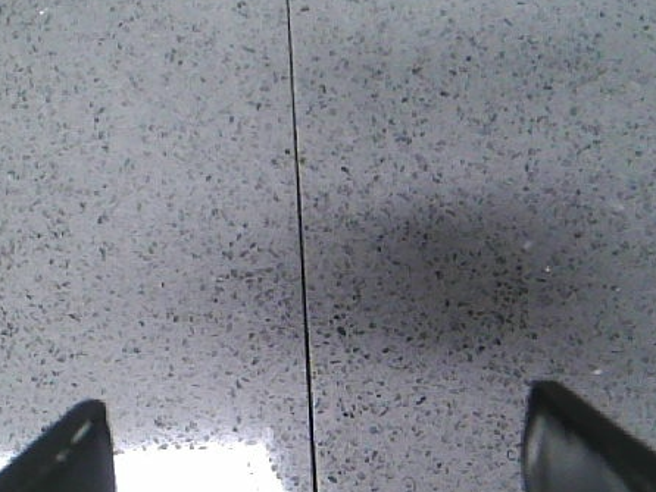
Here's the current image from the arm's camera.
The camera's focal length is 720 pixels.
The z-distance from the camera to point (x=265, y=246) is 28.1 cm.
Point (x=514, y=30) appears at a camera distance of 29.4 cm.
As the crow flies, point (x=103, y=31) to point (x=265, y=246) is 10.6 cm.
The distance from the camera to point (x=187, y=331) comes out to 27.7 cm.
